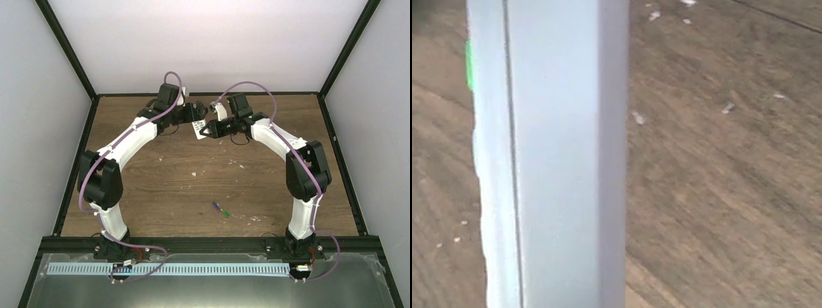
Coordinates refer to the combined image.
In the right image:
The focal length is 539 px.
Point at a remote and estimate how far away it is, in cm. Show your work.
Pixel: (555, 102)
Opposite edges: (477, 156), (624, 156)
Size in the image = 624 − 477 = 147 px
Physical size ≈ 1.5 cm
Distance from the camera = focal length × physical size ÷ size in the image = 539 × 1.5 ÷ 147 = 5.5 cm
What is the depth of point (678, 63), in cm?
28.3
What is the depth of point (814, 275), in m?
0.218
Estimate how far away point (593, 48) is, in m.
0.050
